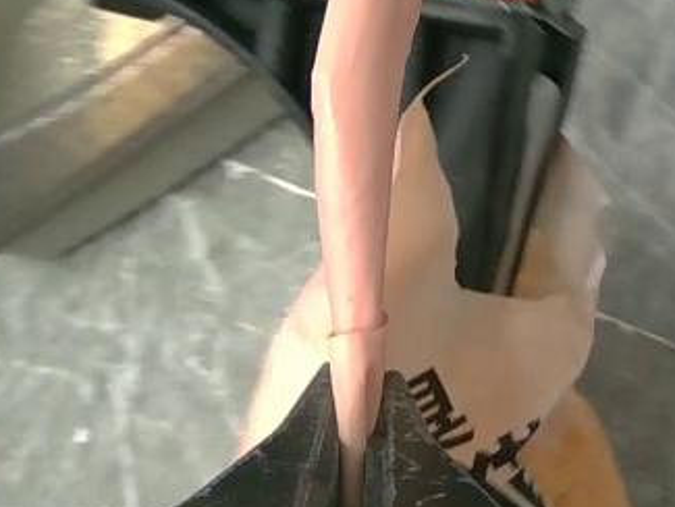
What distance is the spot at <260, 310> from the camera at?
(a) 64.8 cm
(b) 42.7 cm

b

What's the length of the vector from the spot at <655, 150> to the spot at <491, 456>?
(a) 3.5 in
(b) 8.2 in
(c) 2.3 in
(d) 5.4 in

b

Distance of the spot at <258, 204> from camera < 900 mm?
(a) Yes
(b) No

a

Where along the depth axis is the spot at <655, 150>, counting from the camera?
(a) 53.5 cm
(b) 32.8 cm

b

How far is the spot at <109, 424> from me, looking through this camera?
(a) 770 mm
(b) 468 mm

b

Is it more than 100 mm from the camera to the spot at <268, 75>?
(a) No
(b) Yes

b

